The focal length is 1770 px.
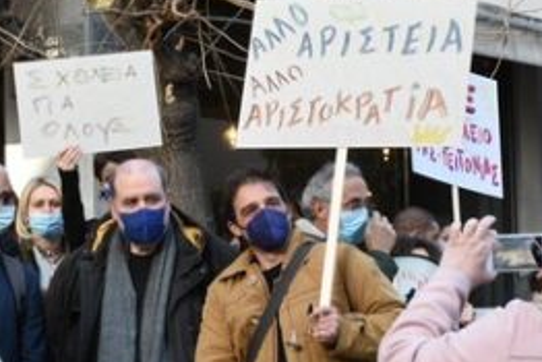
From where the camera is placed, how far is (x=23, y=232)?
26.1 feet

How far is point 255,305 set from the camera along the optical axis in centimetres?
639

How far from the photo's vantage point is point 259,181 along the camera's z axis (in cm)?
663

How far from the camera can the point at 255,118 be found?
20.6 feet

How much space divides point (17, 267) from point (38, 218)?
97 centimetres

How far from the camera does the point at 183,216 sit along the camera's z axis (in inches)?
272

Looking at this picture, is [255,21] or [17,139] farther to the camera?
[17,139]

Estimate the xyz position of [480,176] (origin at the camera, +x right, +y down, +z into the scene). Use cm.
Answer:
(91, -2, 780)

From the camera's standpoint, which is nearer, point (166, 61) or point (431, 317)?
point (431, 317)

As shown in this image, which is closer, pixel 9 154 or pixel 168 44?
pixel 168 44

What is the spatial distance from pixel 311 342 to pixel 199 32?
3.06 metres

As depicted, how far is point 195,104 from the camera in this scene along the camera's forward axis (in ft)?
29.6

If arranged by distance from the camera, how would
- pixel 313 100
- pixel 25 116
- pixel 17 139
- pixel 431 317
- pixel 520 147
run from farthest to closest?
pixel 520 147 → pixel 17 139 → pixel 25 116 → pixel 313 100 → pixel 431 317

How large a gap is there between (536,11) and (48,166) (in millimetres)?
3664

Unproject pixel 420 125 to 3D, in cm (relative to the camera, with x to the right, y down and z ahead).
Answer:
(49, -18, 586)

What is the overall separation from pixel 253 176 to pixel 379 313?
0.76 meters

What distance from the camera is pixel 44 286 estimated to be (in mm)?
7676

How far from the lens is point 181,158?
8.87 meters

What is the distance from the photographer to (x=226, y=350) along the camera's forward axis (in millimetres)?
6365

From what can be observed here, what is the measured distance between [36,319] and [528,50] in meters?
6.48

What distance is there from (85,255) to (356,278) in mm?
1118

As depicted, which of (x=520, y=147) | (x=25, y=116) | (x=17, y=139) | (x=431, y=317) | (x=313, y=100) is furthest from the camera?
(x=520, y=147)

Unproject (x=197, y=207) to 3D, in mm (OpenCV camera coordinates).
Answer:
(-365, 134, 8845)
